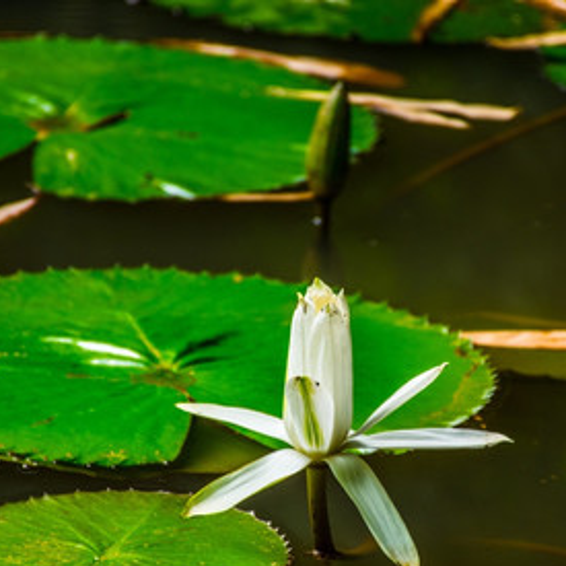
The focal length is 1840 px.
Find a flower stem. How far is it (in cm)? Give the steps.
Position in the image: (320, 513)
Edges: (313, 466), (326, 556)
Apparent size = sqrt((326 - 313)^2 + (556 - 466)^2) = 91 px
Real size ≈ 3.5 cm
Depth = focal length * real size / apparent size = 1840 * 3.5 / 91 = 70.8 cm
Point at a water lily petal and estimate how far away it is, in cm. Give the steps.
Position in the image: (425, 439)
Edges: (346, 443), (509, 439)
Apparent size = sqrt((509 - 346)^2 + (443 - 439)^2) = 163 px
Real size ≈ 6.0 cm
Depth = focal length * real size / apparent size = 1840 * 6.0 / 163 = 67.7 cm
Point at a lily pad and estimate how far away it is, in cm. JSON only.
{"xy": [118, 361], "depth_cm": 80.1}
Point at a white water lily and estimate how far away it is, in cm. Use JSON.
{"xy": [328, 429], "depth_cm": 66.4}
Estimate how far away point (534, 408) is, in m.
0.82
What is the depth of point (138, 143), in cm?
102.6
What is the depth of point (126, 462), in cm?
73.6
